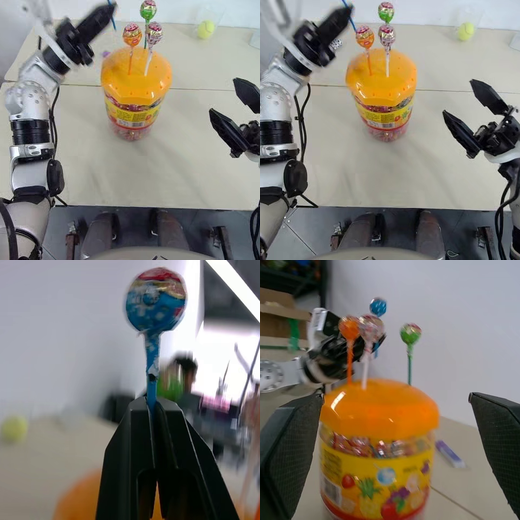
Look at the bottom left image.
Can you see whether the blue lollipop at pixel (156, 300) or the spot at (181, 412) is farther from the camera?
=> the blue lollipop at pixel (156, 300)
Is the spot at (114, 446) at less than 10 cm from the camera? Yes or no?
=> yes
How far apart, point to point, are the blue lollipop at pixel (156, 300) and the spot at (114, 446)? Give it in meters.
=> roughly 0.071 m
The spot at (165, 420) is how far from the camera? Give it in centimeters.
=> roughly 7.0 cm
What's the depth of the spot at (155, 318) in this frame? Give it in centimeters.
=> roughly 10.2 cm
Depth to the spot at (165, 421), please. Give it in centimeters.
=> roughly 7.0 cm
